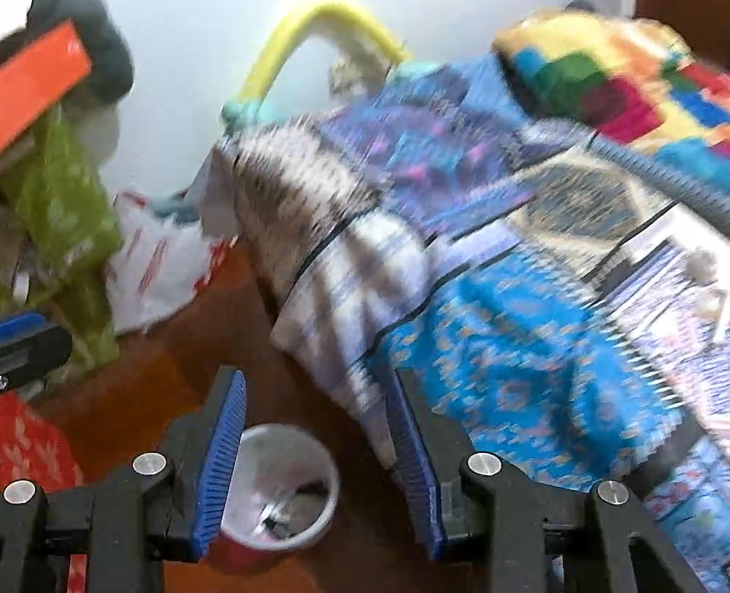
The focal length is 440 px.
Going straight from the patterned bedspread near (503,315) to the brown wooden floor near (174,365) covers 74.4 cm.
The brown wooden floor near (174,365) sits 88.4 cm from the camera.
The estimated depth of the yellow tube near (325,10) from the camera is 101.5 cm.
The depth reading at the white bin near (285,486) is 68.8 cm.
